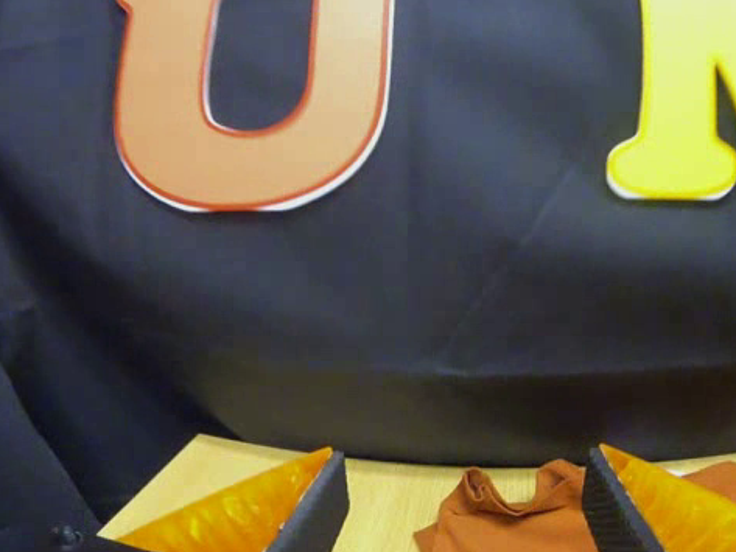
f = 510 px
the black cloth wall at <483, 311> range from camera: 16.3 inches
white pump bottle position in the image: Not found
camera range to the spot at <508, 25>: 13.9 inches
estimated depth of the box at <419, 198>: Can't see any box
